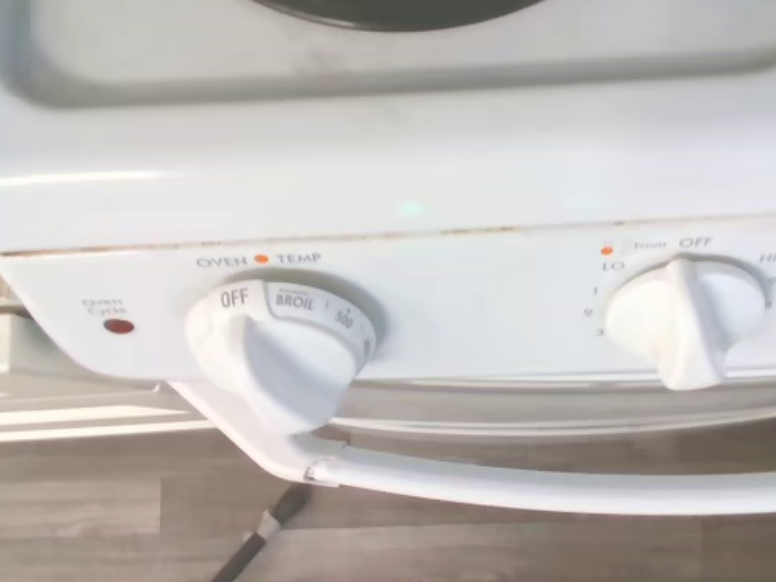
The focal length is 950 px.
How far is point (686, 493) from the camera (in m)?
0.385
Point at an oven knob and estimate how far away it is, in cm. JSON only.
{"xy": [281, 341], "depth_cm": 29.1}
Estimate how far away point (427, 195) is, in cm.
26.3
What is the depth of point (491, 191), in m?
0.263
